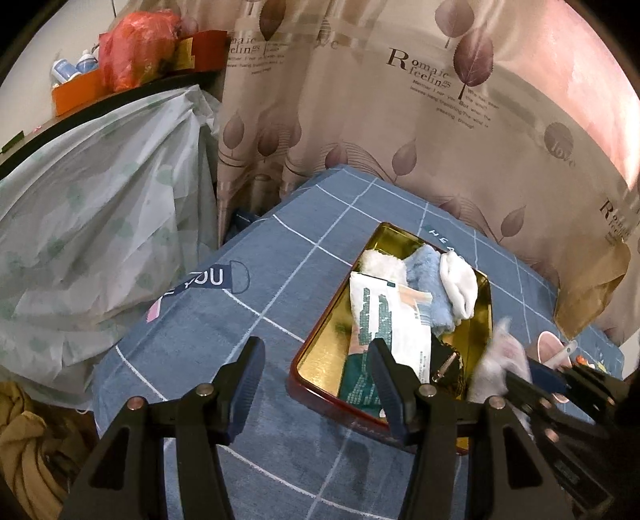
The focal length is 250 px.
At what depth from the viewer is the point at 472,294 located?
0.219 metres

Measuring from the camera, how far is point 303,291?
0.883 feet

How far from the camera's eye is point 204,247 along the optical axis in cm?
75.2

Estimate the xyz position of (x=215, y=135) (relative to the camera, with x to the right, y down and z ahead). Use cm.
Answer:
(-27.0, -37.9, 54.4)

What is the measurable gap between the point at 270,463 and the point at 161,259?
0.563m

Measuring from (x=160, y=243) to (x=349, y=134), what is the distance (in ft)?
1.694

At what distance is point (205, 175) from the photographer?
0.597 m

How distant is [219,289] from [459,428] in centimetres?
23.7

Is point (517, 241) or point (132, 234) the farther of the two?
point (132, 234)

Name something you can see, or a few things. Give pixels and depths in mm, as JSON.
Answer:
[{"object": "blue checked tabletop", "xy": [239, 320], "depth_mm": 229}]

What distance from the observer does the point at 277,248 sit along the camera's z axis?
0.297 meters

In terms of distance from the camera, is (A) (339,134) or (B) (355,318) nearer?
(B) (355,318)

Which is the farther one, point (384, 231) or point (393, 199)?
point (393, 199)

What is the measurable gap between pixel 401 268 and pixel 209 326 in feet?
0.682

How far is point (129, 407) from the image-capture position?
0.057 metres

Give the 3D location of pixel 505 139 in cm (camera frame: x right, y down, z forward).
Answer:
(36.4, -26.0, 30.7)

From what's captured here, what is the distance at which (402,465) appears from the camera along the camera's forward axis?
0.158 meters

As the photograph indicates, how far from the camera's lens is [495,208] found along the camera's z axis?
412mm
